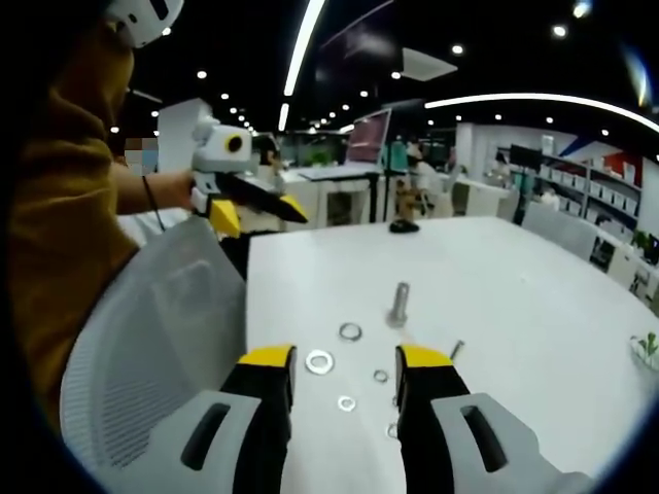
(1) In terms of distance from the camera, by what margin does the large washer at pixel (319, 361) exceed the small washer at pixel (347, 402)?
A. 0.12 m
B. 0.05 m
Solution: B. 0.05 m
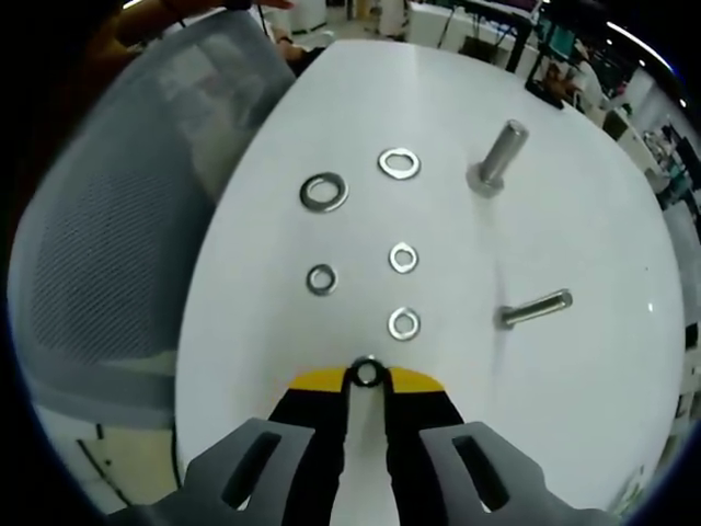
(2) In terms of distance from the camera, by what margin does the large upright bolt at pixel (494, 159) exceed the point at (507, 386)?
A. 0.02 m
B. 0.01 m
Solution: A. 0.02 m
